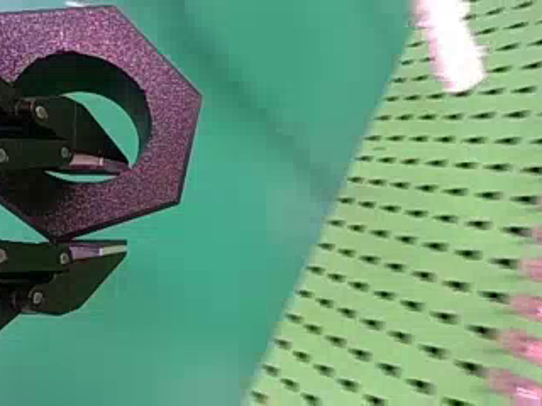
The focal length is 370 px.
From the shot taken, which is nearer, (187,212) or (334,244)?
(187,212)

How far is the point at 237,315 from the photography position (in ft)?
2.131

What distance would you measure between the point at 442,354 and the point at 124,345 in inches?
18.10

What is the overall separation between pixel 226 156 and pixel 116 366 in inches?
14.31

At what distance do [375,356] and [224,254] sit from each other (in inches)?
11.40

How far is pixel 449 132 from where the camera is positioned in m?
0.652

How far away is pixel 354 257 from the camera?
2.161ft

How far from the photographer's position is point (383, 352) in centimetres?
54.7

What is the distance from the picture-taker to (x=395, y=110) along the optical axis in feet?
2.488

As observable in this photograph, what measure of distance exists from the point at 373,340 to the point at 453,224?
223 mm

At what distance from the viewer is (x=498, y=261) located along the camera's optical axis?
0.508 m

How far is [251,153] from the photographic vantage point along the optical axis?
0.639 m

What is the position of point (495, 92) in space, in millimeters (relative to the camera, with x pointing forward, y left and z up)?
(635, -395, 195)

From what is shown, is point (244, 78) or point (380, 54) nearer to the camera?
point (244, 78)

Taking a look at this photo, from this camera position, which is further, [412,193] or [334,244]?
[334,244]

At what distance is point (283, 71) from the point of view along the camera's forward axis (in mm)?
650

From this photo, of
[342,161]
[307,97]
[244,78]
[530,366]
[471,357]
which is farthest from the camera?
[342,161]

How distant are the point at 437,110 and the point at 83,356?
724 millimetres

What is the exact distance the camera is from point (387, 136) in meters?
0.743

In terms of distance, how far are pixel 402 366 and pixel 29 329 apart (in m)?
0.515

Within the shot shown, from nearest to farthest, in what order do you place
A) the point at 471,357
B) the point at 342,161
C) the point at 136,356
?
the point at 471,357 < the point at 136,356 < the point at 342,161

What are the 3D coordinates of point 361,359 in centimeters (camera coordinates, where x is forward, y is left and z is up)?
(57.0, -14.3, -24.7)

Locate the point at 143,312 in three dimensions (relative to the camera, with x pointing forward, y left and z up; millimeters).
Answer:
(563, 197, -169)
